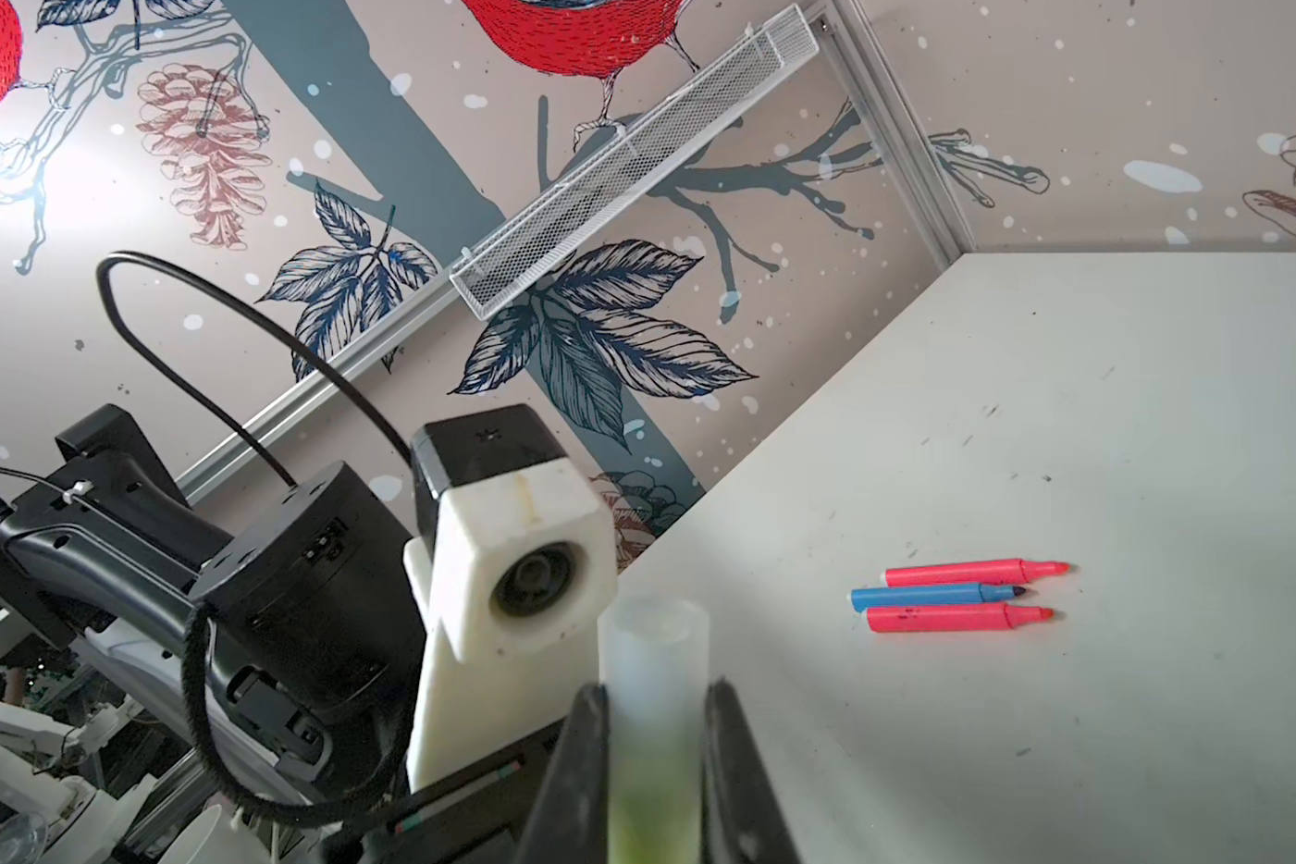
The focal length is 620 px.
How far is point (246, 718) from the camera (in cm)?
25.0
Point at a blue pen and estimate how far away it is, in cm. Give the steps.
Position in the image: (957, 592)
Edge pixels: (851, 600), (1026, 589)
Size in pixels = √((1026 − 851)² + (600 − 589)²) = 175 px
True size ≈ 11.5 cm
Depth = focal length × true size ÷ size in pixels = 620 × 11.5 ÷ 175 = 40.7 cm
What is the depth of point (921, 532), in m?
0.497
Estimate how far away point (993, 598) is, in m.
0.406
